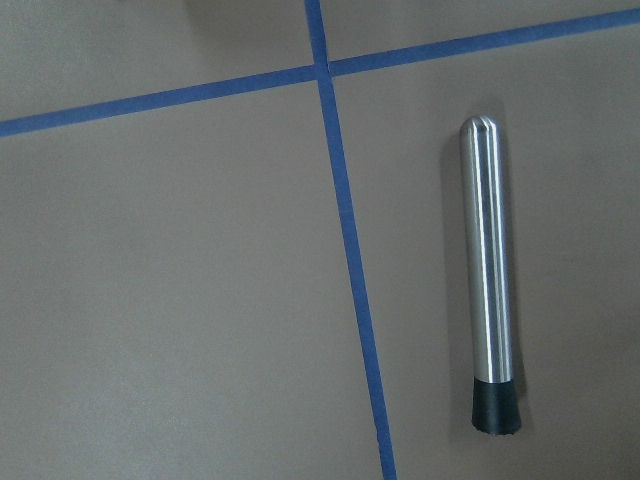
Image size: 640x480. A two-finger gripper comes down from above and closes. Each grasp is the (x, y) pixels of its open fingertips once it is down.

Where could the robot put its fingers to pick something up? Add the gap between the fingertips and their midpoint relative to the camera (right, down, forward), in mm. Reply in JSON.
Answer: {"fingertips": [[450, 277], [518, 272]], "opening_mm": 47, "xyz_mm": [112, 22, 318]}

